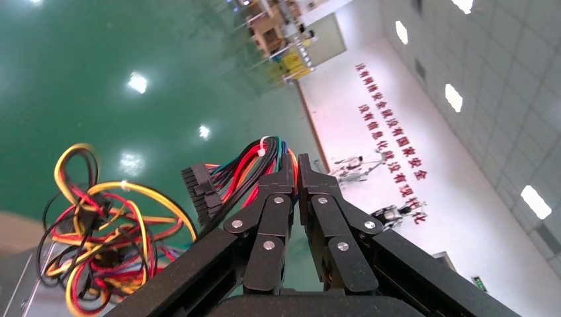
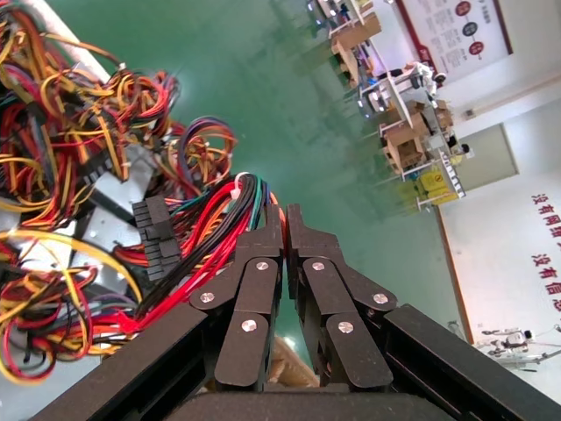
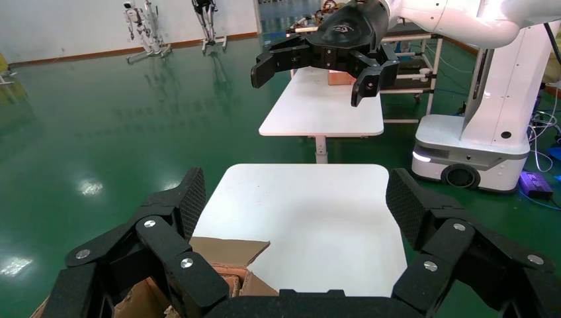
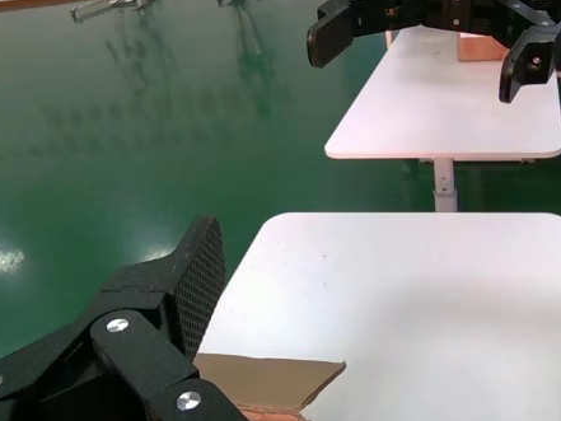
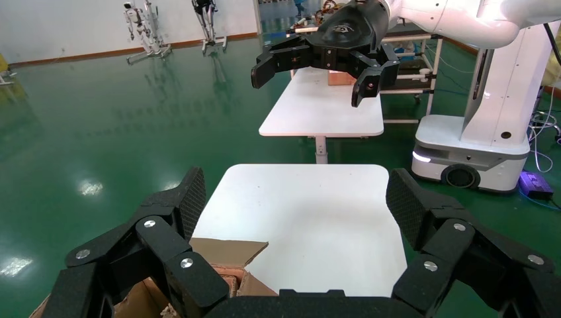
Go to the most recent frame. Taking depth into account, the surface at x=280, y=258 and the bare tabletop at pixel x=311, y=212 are 17 cm apart.
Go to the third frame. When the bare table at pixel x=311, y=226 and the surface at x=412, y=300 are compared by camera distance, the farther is the bare table at pixel x=311, y=226.
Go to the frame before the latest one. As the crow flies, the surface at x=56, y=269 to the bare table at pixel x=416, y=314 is 145 cm.
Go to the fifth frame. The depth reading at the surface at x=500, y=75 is 109 cm.
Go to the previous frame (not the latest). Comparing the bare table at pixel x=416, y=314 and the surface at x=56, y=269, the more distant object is the surface at x=56, y=269.
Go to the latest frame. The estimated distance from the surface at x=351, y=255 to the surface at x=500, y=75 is 96 cm.
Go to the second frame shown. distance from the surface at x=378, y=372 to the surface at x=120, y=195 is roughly 43 cm
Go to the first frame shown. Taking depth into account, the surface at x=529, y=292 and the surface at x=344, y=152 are 340 cm apart.
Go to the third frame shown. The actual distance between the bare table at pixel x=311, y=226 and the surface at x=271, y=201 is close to 15 cm.
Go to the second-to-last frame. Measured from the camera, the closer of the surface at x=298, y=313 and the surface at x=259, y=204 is the surface at x=298, y=313.
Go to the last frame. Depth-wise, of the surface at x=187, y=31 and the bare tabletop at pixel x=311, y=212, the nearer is the bare tabletop at pixel x=311, y=212.
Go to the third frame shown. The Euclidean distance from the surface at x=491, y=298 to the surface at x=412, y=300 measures 5 cm.
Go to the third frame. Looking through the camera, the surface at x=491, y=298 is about 10 cm away.
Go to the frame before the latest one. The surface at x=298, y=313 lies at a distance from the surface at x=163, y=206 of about 138 cm.
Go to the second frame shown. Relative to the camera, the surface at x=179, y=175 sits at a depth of 48 cm.
